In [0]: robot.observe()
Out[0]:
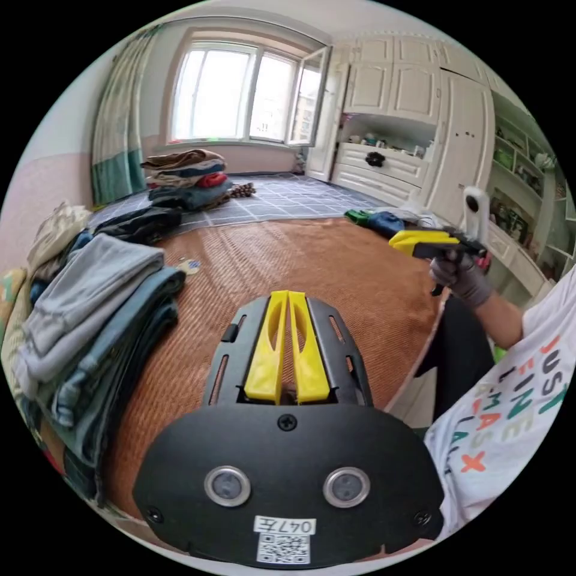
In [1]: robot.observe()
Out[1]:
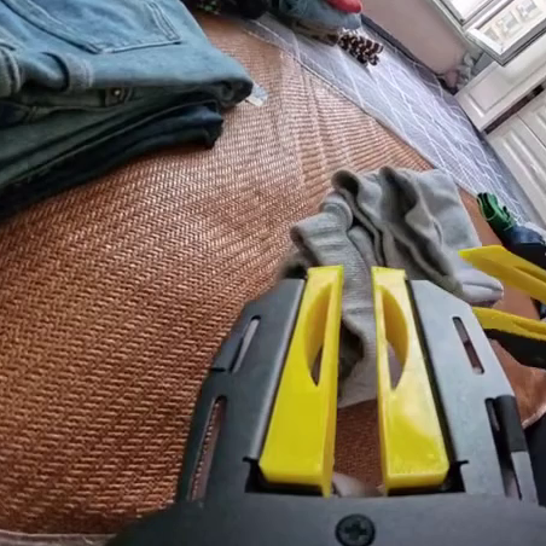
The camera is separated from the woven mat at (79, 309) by 223 mm.
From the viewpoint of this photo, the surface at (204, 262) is 302 mm away.
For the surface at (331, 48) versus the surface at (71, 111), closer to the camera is the surface at (71, 111).
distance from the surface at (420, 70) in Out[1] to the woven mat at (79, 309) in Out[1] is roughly 3319 mm
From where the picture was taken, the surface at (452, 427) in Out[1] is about 63 mm away.
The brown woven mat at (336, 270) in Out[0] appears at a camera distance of 591 mm.
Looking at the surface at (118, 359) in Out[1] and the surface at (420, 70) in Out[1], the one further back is the surface at (420, 70) in Out[1].
